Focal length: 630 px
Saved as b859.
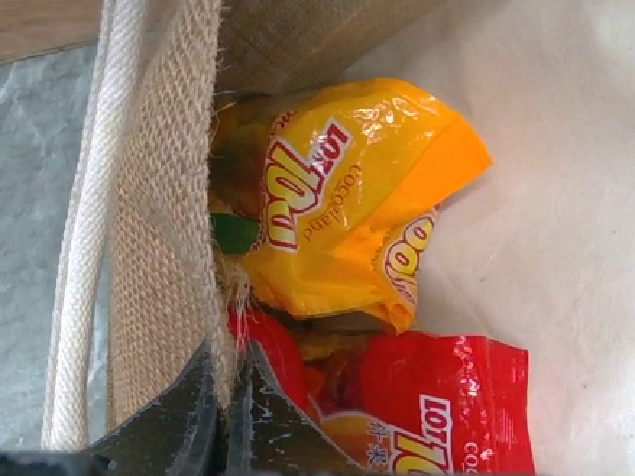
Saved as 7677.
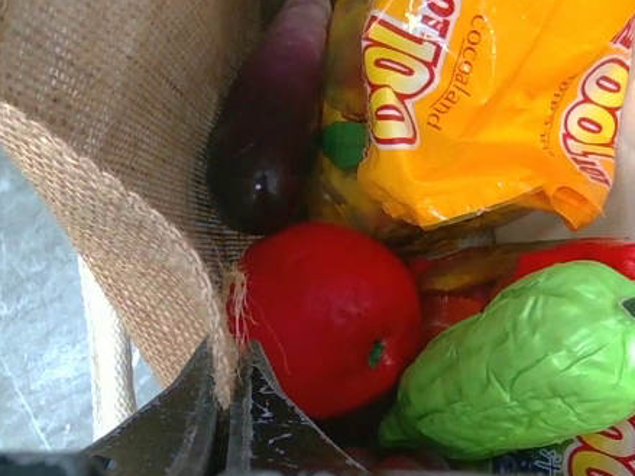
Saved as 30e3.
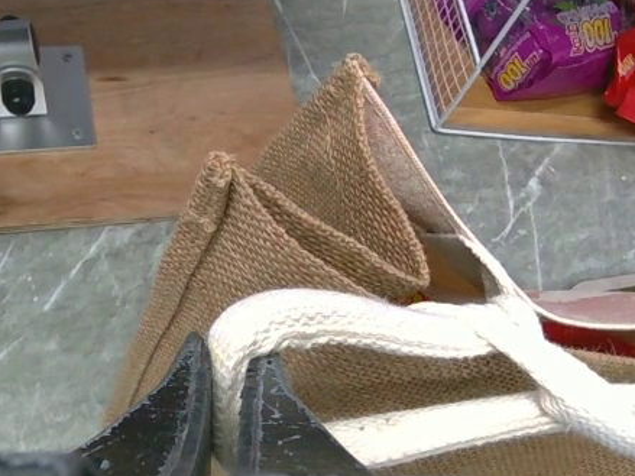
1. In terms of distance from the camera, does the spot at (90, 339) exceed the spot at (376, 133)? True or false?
true
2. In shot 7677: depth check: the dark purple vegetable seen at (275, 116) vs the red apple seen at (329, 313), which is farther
the dark purple vegetable
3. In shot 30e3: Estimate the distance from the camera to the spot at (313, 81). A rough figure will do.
roughly 0.57 m
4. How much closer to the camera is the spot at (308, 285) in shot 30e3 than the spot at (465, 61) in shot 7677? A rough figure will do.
0.05 m
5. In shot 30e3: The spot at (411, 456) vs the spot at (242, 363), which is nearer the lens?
the spot at (242, 363)
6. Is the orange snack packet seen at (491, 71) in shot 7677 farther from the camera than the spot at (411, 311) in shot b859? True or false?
false
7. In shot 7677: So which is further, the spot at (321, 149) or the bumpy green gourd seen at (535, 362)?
the spot at (321, 149)
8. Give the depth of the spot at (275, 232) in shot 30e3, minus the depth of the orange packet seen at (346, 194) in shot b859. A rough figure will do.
-0.11 m
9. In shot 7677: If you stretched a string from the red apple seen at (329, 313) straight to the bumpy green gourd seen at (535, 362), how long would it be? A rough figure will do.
roughly 0.08 m
